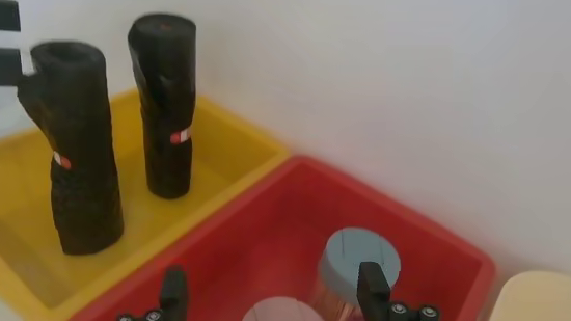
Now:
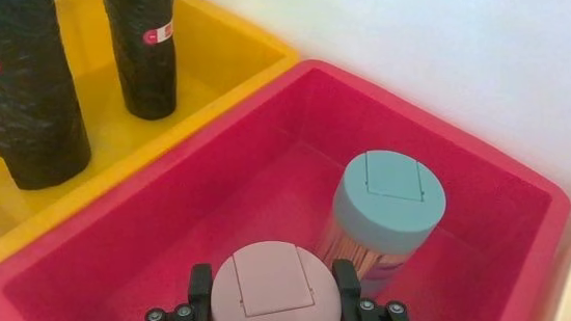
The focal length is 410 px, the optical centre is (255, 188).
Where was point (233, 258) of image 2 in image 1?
[253, 308]
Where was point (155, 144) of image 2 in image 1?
[184, 223]
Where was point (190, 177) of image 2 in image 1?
[209, 248]
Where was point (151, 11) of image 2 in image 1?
[177, 120]
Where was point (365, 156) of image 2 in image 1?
[342, 232]
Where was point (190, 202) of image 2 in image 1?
[207, 267]
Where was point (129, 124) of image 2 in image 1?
[149, 201]
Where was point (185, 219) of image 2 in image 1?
[202, 281]
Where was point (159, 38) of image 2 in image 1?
[182, 139]
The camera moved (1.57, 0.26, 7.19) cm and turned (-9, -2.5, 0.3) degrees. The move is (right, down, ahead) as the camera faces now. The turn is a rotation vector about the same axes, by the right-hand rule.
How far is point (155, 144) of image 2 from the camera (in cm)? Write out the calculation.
In image 1: (184, 223)
Lens distortion: small
Corrected for the turn = (184, 223) rotated by (9, 2.5, -0.3) degrees = (202, 159)
Parallax in x = 202 − 155 = 47 px
Pixels from centre = 202 − 255 = -53 px
Depth = (focal length × move right − pixels from centre × move ahead) ÷ parallax = (410 × 1.57 − (-53) × 7.19) ÷ 47 = (643.7 − (-381.07)) ÷ 47 = 1024.77 ÷ 47 = 21.8 cm
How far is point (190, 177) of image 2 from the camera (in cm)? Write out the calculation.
In image 1: (209, 248)
Lens distortion: small
Corrected for the turn = (209, 248) rotated by (9, 2.5, -0.3) degrees = (228, 183)
Parallax in x = 228 − 190 = 38 px
Pixels from centre = 228 − 255 = -27 px
Depth = (focal length × move right − pixels from centre × move ahead) ÷ parallax = (410 × 1.57 − (-27) × 7.19) ÷ 38 = (643.7 − (-194.13)) ÷ 38 = 837.83 ÷ 38 = 22.0 cm
